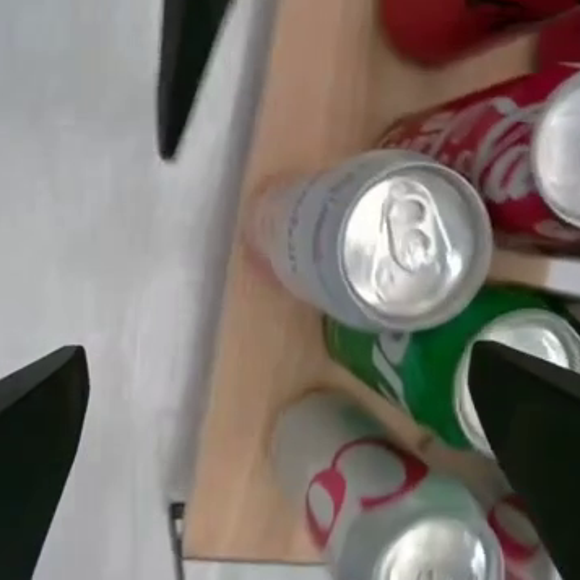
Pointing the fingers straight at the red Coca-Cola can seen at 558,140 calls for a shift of 10.3 centimeters to the right and 4.1 centimeters up.
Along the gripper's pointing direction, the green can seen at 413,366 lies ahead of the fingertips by 8.2 centimeters.
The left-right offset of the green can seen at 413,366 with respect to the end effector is 5.9 centimeters to the right.
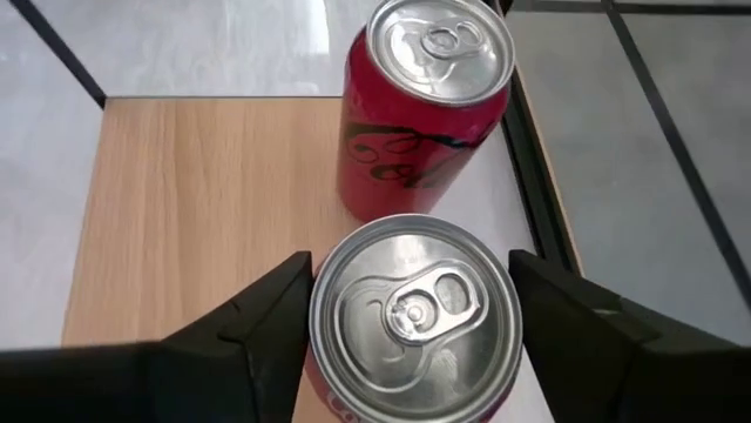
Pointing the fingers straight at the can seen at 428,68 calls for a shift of 0.9 centimeters to the right and 5.6 centimeters up.
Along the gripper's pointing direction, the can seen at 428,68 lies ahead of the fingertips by 4.6 centimeters.
